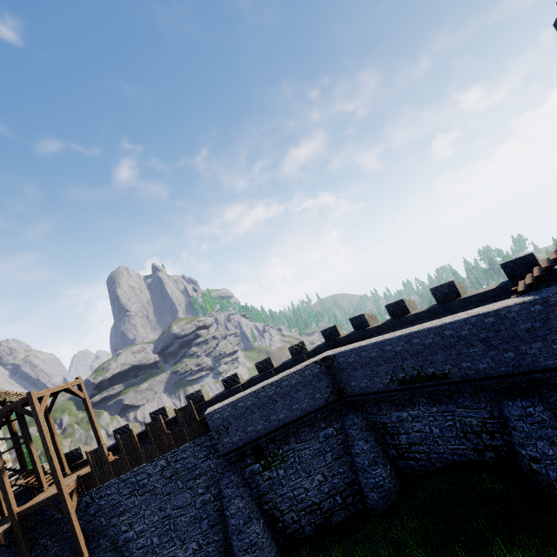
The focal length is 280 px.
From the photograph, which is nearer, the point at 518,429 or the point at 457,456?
the point at 518,429

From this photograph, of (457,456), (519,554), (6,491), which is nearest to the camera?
(519,554)

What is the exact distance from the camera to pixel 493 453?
1255cm

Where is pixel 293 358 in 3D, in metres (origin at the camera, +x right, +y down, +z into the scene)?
(1.17, 6.14, 21.47)

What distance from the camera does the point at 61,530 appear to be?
1680 cm

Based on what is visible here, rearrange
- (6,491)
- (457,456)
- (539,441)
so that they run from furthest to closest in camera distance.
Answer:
(6,491), (457,456), (539,441)

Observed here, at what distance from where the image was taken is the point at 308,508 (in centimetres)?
1659

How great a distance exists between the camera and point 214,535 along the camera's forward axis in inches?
651

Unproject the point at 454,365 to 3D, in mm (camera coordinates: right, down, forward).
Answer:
(7821, 3843, 12359)

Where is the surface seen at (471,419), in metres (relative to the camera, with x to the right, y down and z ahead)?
(8.89, 6.48, 12.84)

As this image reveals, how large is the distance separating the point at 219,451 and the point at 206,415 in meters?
2.19

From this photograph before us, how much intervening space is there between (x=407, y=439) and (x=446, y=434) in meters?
2.21

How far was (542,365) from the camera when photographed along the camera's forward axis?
1038cm

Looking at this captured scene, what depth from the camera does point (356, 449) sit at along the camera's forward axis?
16.0m

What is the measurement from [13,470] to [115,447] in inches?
264

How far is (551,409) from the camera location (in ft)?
35.6

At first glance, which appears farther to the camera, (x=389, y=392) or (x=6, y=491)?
(x=6, y=491)

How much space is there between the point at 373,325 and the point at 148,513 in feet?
59.8

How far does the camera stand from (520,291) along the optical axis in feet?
36.2

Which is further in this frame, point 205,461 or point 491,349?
point 205,461

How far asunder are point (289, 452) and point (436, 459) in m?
8.03

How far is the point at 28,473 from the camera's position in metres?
19.6

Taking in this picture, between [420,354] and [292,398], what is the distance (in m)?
7.85
